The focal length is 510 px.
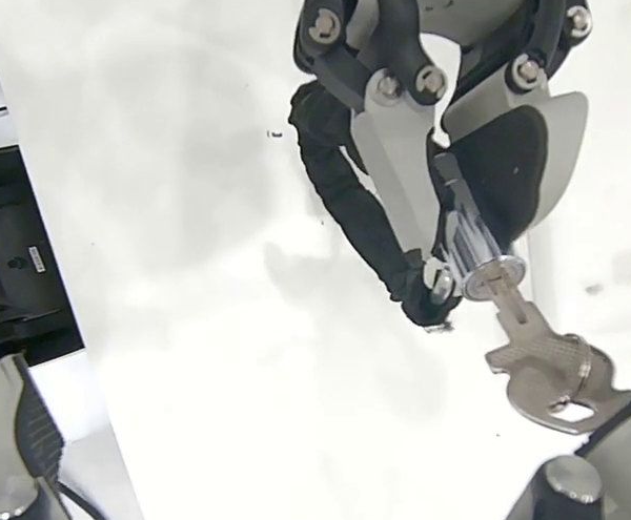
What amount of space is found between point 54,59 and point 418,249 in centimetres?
38.3

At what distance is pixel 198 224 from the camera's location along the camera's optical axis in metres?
0.420

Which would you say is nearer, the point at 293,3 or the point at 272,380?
the point at 293,3

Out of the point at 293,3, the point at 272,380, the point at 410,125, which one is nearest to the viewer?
the point at 410,125

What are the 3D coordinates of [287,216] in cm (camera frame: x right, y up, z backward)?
(-2.6, 3.4, -41.6)

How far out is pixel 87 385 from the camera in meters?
0.698

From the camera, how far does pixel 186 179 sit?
416 millimetres

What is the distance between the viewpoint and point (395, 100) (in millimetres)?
149

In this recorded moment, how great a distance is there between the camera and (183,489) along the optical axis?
0.448m

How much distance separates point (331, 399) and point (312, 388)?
20 mm

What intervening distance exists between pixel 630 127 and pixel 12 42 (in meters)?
0.474

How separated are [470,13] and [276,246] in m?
0.277

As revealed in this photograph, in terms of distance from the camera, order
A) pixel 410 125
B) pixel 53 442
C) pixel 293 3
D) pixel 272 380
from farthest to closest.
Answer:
pixel 272 380
pixel 293 3
pixel 410 125
pixel 53 442

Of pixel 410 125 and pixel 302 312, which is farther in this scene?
pixel 302 312

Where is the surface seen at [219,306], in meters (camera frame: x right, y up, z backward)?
(-0.086, -0.040, -0.426)

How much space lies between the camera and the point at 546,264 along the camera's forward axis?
14.99 inches

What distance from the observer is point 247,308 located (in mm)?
425

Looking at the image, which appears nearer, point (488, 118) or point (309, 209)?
point (488, 118)

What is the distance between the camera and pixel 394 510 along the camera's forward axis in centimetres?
43.9

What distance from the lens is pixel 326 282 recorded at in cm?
42.0

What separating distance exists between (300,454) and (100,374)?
0.194m

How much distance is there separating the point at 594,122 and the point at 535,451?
27.3 cm

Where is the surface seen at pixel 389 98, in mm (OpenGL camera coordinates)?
(20, 45, -148)
